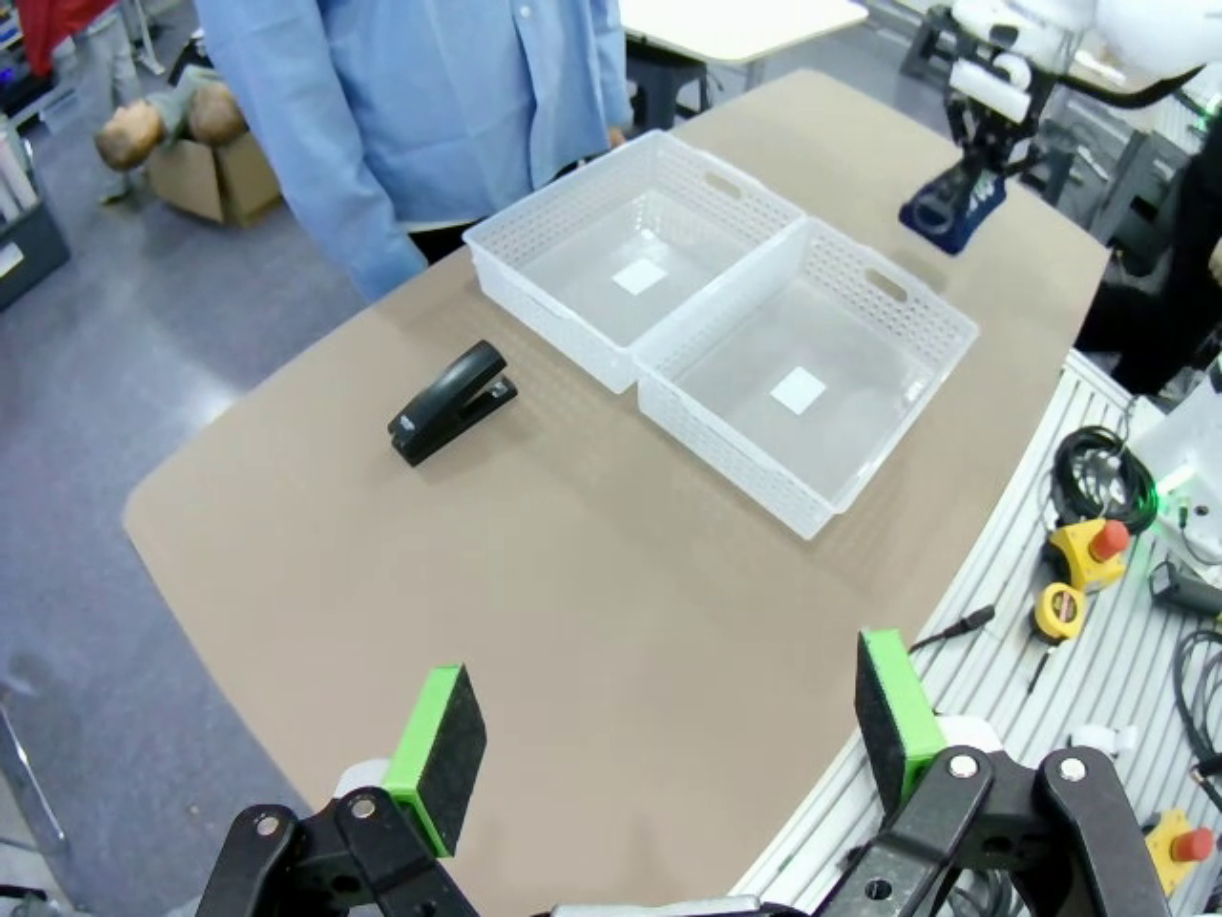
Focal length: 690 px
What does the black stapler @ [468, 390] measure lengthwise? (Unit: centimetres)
11.8 cm
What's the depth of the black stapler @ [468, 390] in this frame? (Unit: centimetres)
56.7 cm
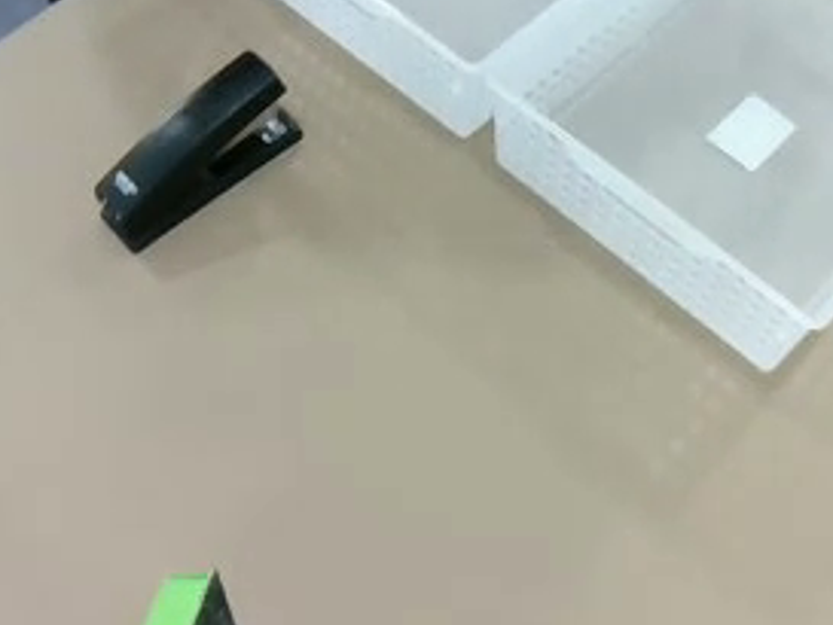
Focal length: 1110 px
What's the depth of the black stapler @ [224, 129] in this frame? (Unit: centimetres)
56.6 cm
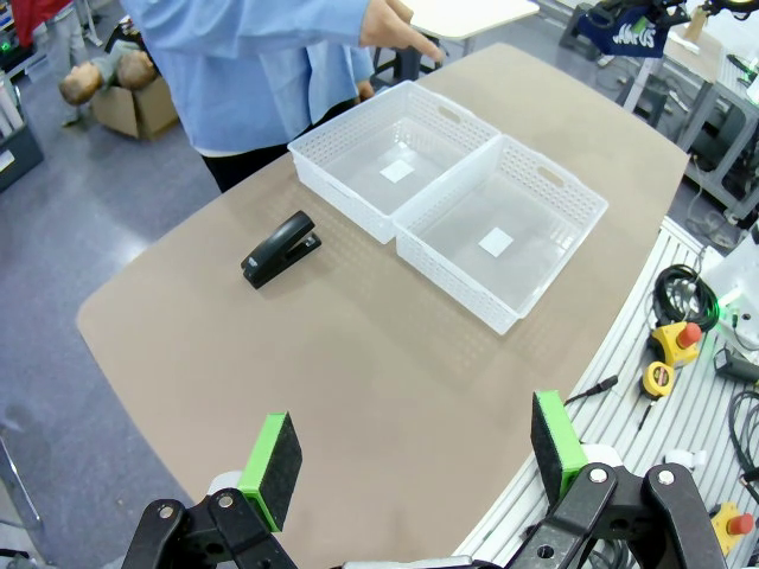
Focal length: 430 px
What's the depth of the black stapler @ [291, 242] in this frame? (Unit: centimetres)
56.7 cm
